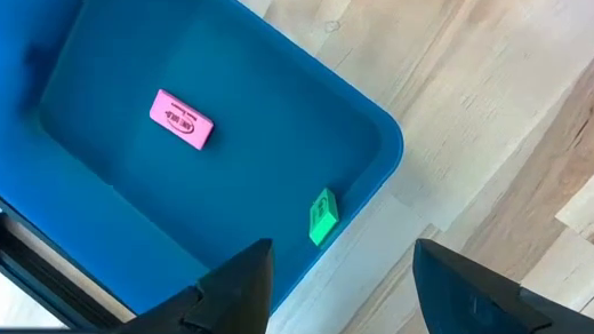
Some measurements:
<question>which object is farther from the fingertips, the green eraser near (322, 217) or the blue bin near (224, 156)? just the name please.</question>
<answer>The blue bin.</answer>
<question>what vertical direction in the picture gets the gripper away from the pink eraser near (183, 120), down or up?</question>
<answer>Down.</answer>
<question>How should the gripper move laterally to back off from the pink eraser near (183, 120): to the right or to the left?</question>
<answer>Right.</answer>
